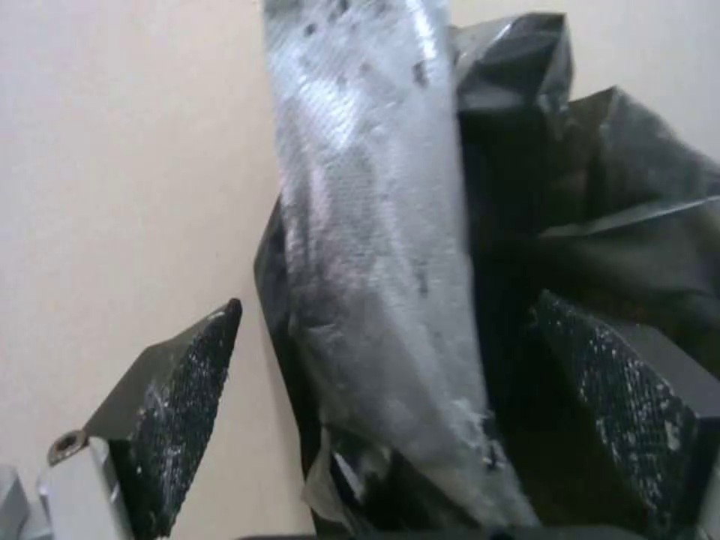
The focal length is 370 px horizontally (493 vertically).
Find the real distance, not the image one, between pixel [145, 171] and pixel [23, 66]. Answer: 6.6 centimeters
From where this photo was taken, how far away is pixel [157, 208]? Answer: 21.7 centimeters
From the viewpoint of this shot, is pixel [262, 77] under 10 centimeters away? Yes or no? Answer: no
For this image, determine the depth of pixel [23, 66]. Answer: 18.7 centimeters
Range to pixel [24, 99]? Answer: 18.7 centimeters
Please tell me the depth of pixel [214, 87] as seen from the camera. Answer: 21.6 centimeters
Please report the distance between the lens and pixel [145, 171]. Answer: 21.1 centimeters
